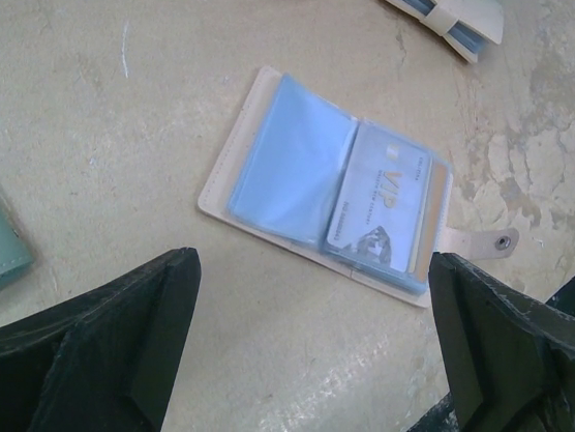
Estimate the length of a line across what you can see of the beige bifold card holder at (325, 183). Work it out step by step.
True size: about 18.7 cm
Edge pixels: (229, 135), (486, 258)
Size in the image = sqrt((486 - 229)^2 + (258 - 135)^2) = 285 px
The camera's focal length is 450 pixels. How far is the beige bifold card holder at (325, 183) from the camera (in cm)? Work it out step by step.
Distance from the camera = focal length * true size / size in the image = 450 * 18.7 / 285 = 29.5 cm
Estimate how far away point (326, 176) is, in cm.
27.6
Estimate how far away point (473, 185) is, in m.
0.347
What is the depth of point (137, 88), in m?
0.252
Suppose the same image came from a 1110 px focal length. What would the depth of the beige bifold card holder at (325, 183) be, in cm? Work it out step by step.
Distance from the camera = focal length * true size / size in the image = 1110 * 18.7 / 285 = 72.8 cm
